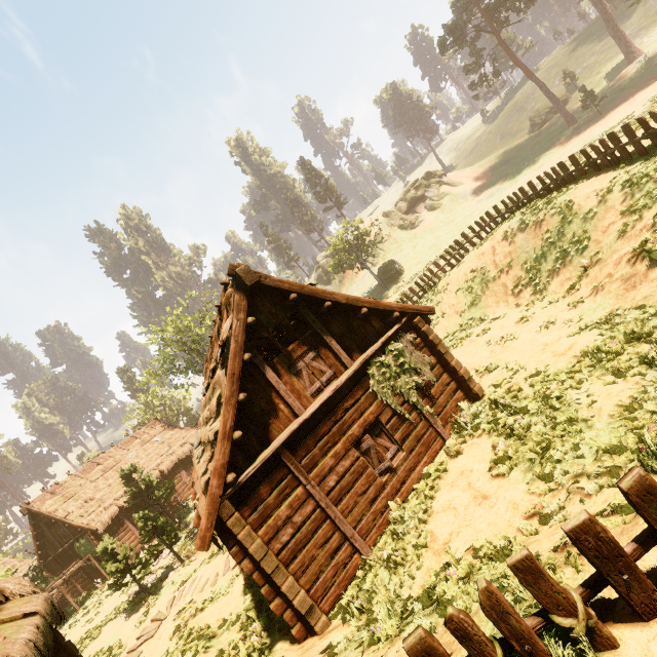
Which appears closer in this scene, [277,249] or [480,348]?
[480,348]

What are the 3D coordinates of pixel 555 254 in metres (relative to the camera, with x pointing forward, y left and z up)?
(14.29, -9.89, 3.24)

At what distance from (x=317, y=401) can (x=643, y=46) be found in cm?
6428

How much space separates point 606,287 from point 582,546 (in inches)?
422

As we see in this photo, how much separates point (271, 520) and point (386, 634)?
3569mm

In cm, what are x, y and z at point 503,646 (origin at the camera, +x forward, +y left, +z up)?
(316, -168, -305)

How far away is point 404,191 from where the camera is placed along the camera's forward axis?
55250 millimetres

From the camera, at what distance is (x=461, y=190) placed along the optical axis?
4906 cm

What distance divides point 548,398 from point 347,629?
6.96m

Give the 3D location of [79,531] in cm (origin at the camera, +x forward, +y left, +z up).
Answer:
(2378, 1802, -1468)

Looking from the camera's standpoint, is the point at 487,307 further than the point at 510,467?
Yes

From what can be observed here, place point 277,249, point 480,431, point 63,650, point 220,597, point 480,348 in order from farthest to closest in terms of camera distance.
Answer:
point 277,249 > point 480,348 > point 220,597 > point 480,431 > point 63,650

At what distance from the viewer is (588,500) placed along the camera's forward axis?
554 cm

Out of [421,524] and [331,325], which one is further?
[331,325]

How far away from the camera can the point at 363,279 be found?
5450 cm

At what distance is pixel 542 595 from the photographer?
3021 mm

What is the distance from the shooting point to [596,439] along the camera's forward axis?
255 inches

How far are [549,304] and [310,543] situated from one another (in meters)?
12.4

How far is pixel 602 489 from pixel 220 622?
11.4m

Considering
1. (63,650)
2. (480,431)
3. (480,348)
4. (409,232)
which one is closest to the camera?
(63,650)

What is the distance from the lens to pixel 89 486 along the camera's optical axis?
25.9m

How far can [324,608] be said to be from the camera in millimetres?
7551

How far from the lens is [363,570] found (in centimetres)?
771
